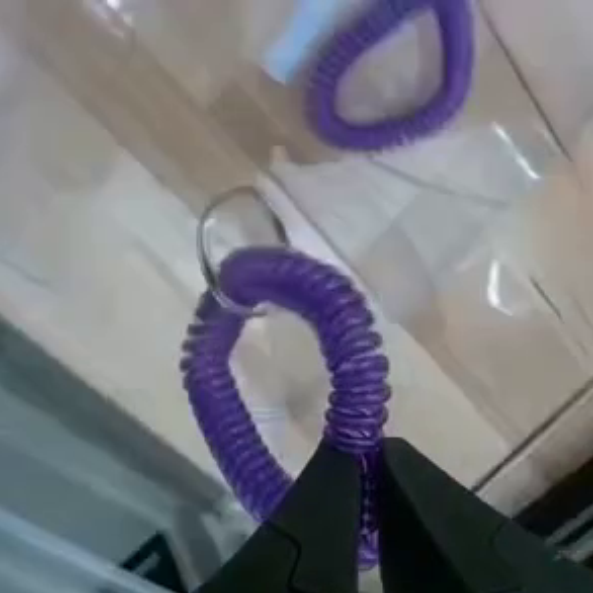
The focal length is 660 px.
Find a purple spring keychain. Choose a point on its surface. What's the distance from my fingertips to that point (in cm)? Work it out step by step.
Where the fingertips would meet: at (377, 473), depth: about 10.9 cm
Purple spring keychain: at (391, 132), depth: about 21.3 cm
Ahead = object depth - fingertip depth = 21.3 - 10.9 = 10.4 cm
Right of the fingertips: about 1.5 cm
Down from the fingertips: about -9.2 cm
Distance = sqrt(ahead^2 + right^2 + down^2) = sqrt(10.4^2 + 1.5^2 + (-9.2)^2) = 14.0 cm
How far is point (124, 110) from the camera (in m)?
0.195
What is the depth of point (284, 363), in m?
0.245
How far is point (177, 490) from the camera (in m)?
0.263
